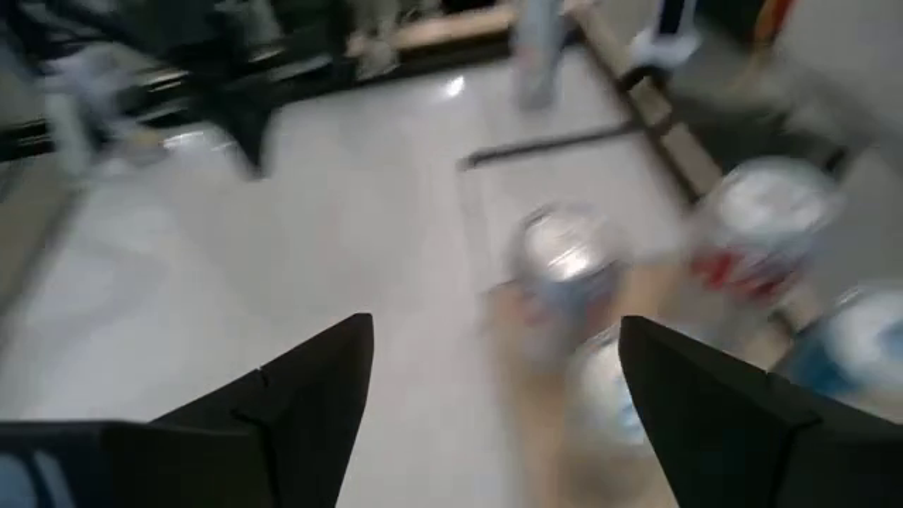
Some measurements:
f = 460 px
In this image, how far are the gripper's fingertips from the cans at column 566, row 261?
[1] 9.8 centimeters
[2] 14.4 centimeters
-> 2
